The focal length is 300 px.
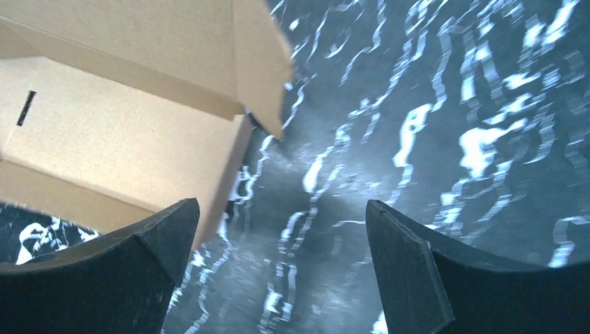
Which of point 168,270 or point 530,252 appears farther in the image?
point 530,252

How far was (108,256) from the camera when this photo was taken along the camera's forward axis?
79mm

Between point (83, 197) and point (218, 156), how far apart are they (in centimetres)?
10.8

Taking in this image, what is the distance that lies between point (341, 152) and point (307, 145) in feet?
0.089

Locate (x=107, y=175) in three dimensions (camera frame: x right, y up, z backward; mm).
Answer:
(-150, -4, -238)

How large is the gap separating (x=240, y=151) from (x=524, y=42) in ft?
0.788

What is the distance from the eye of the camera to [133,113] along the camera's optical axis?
0.786 ft

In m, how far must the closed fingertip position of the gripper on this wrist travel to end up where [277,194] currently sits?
0.086

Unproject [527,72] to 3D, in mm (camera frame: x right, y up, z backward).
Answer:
(183, 77, -235)

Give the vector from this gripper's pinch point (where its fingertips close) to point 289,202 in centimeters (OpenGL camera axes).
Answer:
(0.3, -0.8, -8.6)

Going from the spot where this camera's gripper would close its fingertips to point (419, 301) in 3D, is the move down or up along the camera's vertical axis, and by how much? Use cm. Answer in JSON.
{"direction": "down", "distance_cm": 2.1}

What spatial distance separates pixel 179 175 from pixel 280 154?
0.266 ft

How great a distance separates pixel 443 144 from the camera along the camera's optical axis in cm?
23.4

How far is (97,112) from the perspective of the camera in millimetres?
240

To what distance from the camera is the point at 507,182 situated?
232 millimetres

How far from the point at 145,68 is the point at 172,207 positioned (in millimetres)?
116

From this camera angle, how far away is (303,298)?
0.232 meters

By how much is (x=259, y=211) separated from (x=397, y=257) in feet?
0.479

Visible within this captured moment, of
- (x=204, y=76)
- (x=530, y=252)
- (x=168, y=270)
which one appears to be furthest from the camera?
(x=530, y=252)

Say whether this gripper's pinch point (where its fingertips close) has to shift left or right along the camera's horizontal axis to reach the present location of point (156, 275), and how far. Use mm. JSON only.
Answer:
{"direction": "left", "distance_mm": 40}

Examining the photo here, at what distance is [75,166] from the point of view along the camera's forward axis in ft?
0.784

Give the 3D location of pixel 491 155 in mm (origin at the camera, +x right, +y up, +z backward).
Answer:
(153, 11, -233)

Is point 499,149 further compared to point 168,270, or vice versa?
point 499,149

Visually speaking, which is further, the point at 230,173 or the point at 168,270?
the point at 230,173

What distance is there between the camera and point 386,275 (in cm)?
11.6

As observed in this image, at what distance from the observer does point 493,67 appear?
236mm

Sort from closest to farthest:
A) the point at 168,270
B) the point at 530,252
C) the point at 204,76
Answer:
the point at 168,270 → the point at 204,76 → the point at 530,252
